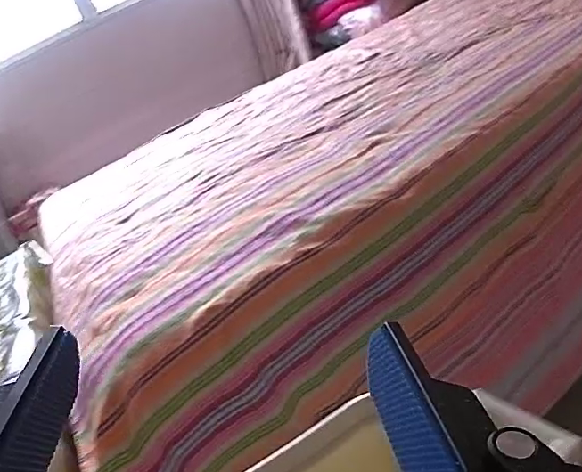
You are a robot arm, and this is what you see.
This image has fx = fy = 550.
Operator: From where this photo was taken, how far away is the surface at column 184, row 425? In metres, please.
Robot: Depth: 0.428 metres.
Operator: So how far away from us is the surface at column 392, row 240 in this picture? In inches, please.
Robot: Roughly 20.2 inches from the viewpoint.
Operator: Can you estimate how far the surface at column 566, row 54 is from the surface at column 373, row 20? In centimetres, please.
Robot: Approximately 191.7 centimetres.
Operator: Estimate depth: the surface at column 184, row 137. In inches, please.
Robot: Estimated at 56.1 inches.
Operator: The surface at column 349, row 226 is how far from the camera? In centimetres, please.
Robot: Somewhere near 51.0 centimetres.
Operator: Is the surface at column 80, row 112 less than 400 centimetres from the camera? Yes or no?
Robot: Yes.
